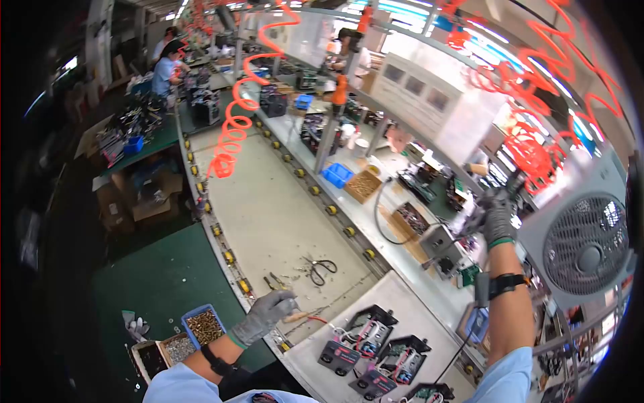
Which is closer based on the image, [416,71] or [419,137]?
[416,71]

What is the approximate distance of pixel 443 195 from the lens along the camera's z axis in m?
1.333

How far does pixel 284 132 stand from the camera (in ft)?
4.335

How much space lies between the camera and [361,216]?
1030 millimetres

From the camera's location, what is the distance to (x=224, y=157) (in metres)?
0.609

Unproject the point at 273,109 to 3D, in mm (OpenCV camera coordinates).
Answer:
(-395, -662, 1327)

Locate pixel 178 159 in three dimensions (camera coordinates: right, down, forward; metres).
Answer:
(-1.485, -0.420, 1.605)

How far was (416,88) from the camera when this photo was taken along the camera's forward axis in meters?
0.527

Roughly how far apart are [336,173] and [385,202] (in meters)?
0.330

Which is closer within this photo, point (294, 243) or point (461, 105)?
point (461, 105)

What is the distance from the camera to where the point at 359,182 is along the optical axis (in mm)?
1158

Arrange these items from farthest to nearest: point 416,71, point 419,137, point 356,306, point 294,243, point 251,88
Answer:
point 251,88, point 294,243, point 356,306, point 419,137, point 416,71

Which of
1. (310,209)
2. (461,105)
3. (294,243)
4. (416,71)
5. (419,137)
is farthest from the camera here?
(310,209)

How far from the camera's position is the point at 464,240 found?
3.911ft

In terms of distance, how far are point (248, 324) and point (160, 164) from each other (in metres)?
2.029

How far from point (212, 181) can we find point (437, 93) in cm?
113.2

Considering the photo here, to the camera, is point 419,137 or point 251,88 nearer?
point 419,137

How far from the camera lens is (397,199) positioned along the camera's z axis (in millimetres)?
1195

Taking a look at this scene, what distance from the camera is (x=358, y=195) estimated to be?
3.546 ft

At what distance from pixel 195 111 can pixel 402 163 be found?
1713 millimetres

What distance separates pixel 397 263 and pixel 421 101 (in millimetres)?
687

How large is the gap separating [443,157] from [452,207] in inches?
35.45

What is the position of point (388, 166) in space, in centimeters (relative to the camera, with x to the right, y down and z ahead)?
(41.3, -24.9, 138.7)
